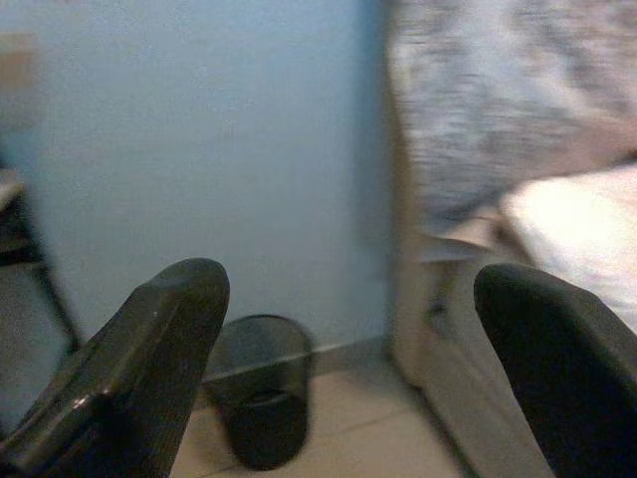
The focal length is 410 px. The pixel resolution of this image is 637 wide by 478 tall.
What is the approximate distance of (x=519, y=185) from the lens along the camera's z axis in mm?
718

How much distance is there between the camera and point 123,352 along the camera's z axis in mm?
62

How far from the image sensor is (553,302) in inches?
2.98

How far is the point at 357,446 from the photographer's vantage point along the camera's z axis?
0.906 metres

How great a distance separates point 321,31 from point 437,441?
871 millimetres

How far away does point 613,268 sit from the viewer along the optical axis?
1.766 feet

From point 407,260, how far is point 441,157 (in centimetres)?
22.1

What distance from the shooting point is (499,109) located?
670mm

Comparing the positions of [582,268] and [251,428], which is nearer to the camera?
[582,268]

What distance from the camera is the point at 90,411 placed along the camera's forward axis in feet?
0.182

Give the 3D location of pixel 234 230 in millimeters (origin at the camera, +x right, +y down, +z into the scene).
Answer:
(-174, -16, 824)

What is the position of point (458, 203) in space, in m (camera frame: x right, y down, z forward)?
(0.239, -0.061, 0.717)

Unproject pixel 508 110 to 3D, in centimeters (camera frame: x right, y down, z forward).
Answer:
(30.8, -21.2, 67.5)

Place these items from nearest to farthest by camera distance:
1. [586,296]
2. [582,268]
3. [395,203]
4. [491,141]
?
1. [586,296]
2. [582,268]
3. [491,141]
4. [395,203]

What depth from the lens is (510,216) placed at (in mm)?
648

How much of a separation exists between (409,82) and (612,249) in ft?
1.242

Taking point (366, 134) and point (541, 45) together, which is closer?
point (541, 45)

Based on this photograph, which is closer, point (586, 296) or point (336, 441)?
point (586, 296)

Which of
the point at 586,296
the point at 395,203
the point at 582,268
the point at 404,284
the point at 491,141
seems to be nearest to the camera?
the point at 586,296

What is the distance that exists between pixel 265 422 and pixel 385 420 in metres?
0.298

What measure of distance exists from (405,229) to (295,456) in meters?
0.550

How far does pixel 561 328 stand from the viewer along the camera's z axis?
7.2cm

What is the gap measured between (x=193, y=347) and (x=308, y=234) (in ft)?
2.603
